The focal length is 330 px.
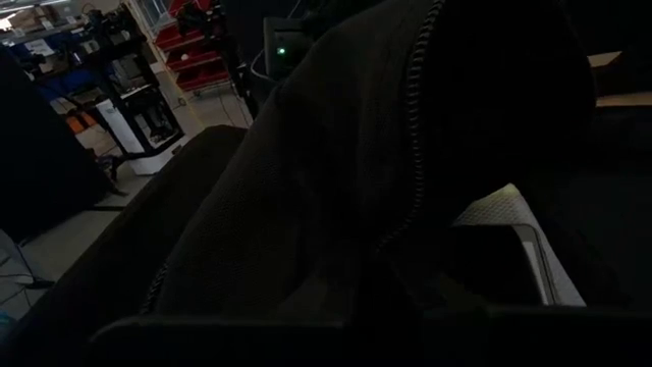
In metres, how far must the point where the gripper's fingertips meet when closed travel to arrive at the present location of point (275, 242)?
0.03

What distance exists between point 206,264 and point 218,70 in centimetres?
501.2

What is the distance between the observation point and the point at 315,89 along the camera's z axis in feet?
0.45

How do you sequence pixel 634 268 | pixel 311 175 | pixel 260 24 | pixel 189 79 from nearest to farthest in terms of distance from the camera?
pixel 311 175 → pixel 634 268 → pixel 260 24 → pixel 189 79

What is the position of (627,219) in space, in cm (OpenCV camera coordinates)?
(28.5, 3.1, 31.1)

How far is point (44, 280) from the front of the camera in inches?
81.55

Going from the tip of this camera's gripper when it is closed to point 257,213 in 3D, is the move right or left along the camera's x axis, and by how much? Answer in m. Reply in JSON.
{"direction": "left", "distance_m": 0.037}

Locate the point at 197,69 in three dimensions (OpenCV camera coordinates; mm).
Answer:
(-1902, -1695, 4759)

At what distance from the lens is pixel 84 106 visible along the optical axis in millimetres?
3113

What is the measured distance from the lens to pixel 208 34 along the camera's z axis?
86.10 inches

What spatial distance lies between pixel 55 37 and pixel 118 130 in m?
1.37

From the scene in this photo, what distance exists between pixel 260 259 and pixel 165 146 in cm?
343.7

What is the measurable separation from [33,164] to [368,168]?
3.45m

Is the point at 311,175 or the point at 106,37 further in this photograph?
the point at 106,37

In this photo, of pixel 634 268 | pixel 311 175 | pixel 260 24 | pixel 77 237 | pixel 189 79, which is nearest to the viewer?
pixel 311 175

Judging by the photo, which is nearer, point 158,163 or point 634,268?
point 634,268

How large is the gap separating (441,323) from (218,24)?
253.5 centimetres

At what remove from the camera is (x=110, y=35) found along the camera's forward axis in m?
2.64

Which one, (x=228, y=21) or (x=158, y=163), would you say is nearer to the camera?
(x=228, y=21)

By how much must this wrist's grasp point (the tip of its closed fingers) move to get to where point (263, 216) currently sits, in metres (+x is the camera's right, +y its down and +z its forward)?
(-0.035, -0.008, 0.016)

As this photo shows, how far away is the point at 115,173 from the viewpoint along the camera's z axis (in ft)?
11.07

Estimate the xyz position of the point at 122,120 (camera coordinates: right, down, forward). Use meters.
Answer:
(-1.871, -0.599, 2.976)

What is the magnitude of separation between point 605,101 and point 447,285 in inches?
22.58

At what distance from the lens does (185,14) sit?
2126mm

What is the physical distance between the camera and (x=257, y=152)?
0.13 meters

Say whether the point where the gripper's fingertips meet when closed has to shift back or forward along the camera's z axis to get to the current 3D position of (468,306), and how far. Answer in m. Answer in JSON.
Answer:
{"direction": "back", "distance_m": 0.052}

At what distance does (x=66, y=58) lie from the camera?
3199 millimetres
